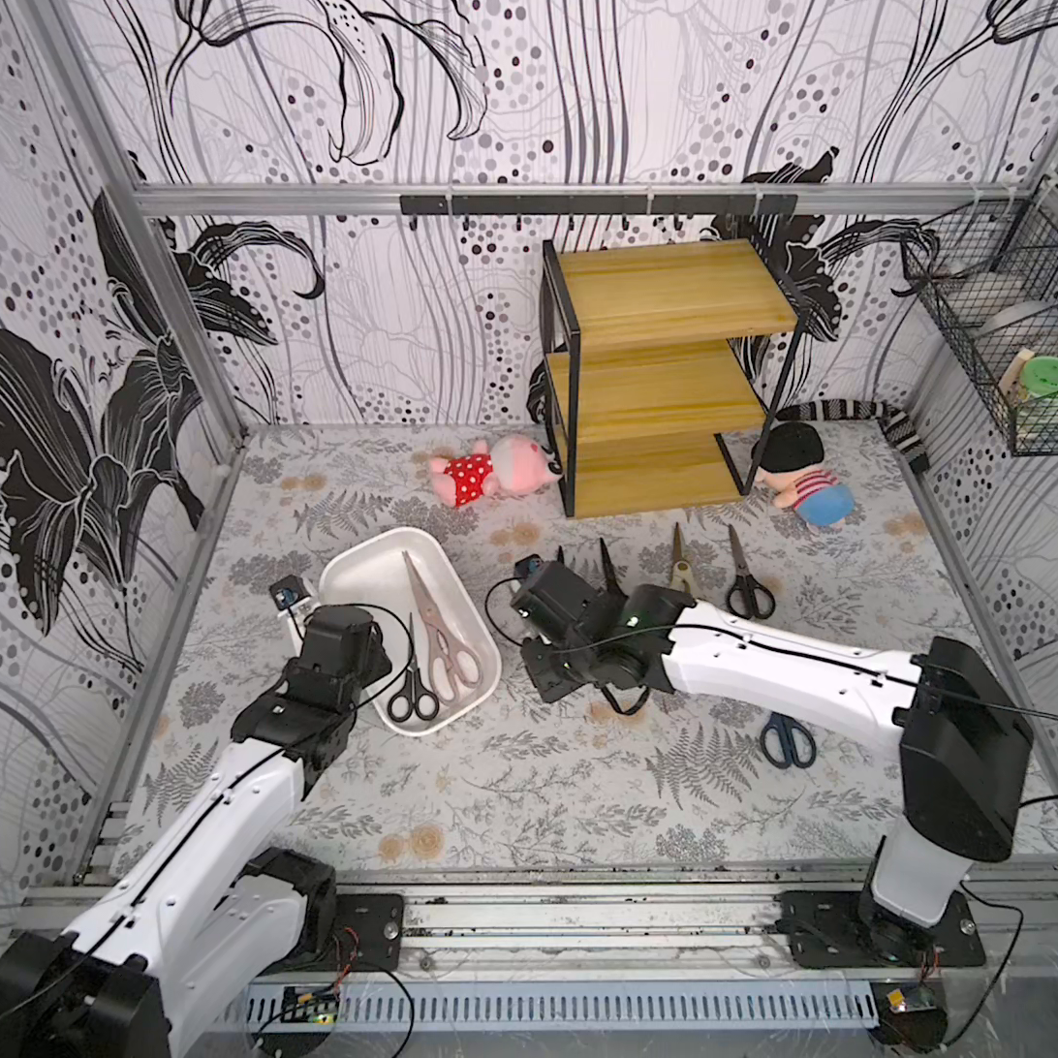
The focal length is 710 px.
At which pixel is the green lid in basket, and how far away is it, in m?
(1042, 376), 0.812 m
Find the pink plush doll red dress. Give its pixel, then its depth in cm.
(513, 464), 109.6 cm
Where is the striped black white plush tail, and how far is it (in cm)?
(902, 428), 122.8 cm
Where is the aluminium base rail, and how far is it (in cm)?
(1039, 928), 75.0 cm
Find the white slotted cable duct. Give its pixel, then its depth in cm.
(432, 1004), 71.9 cm
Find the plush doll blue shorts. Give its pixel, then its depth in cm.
(791, 455), 108.8 cm
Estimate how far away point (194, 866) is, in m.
0.474
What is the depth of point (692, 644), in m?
0.556
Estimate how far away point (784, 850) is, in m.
0.805
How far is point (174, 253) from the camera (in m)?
1.012
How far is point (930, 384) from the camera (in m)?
1.179
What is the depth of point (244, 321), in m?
1.105
